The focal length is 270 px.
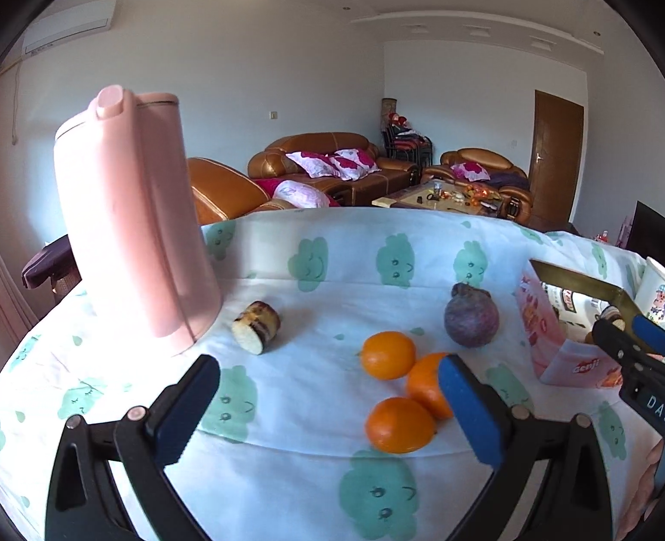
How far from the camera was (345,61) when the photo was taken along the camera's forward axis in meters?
2.897

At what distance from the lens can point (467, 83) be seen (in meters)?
3.021

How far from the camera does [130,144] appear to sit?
0.374 feet

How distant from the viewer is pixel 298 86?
98.09 inches

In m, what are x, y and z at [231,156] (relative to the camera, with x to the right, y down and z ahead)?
(-0.955, -1.097, 2.214)

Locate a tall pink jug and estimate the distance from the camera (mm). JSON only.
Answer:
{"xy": [136, 220], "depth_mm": 138}

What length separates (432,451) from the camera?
0.126 m

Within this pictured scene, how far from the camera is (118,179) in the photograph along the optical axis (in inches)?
4.57

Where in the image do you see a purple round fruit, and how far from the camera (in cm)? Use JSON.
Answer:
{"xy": [471, 317], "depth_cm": 18.4}

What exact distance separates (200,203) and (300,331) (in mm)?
963

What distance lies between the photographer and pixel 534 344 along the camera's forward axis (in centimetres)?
18.5

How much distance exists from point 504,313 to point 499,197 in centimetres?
242.1

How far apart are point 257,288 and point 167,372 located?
0.134 m

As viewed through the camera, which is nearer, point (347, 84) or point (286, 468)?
point (286, 468)

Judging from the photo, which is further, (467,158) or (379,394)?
(467,158)

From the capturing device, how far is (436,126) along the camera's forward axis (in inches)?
143.80

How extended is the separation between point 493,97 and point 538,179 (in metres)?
1.486

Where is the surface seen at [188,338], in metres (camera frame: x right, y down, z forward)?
(-0.125, 0.058, 0.199)

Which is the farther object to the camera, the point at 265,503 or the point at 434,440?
the point at 434,440
